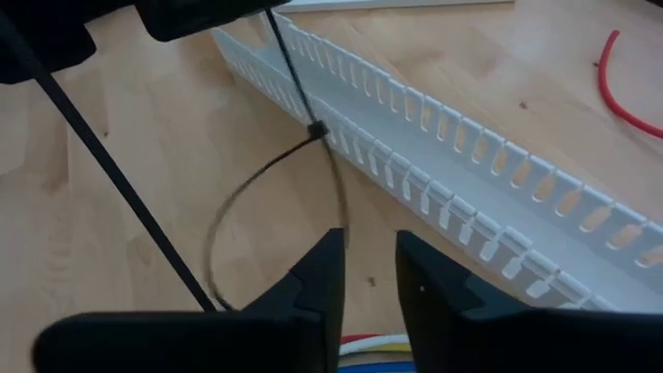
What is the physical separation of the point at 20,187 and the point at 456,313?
1.298ft

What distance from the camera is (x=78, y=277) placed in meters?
0.246

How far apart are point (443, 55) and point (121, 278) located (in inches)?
12.51

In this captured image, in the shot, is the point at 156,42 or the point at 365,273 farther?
the point at 156,42

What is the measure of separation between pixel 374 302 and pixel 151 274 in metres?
0.157

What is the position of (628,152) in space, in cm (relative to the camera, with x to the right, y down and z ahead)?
(20.0, -2.4, 22.5)

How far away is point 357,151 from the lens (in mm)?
237

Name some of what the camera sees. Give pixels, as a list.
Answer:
- duct wall [435,177]

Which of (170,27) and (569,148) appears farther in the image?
(569,148)

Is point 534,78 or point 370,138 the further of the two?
point 534,78

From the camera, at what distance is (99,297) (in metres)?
0.234

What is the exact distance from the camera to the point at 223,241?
241mm

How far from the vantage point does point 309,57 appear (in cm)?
31.3

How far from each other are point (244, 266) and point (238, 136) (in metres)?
0.120

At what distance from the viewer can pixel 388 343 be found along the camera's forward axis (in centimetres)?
18.1

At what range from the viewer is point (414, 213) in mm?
227

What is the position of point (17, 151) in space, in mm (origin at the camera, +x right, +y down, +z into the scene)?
(-315, -36, 335)

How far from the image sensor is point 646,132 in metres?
0.227
